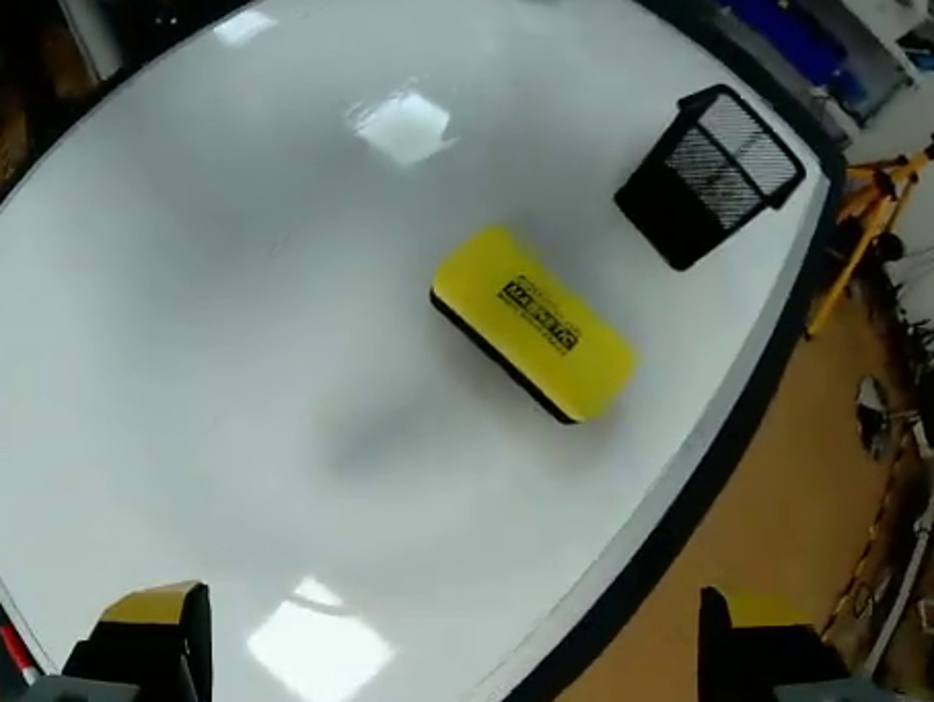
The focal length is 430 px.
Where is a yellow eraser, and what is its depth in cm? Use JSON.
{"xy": [523, 318], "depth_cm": 20.9}
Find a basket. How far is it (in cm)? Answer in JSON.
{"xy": [721, 167], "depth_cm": 17.5}
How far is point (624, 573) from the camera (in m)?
0.223
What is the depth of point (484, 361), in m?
0.231
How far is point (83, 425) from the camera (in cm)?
19.6
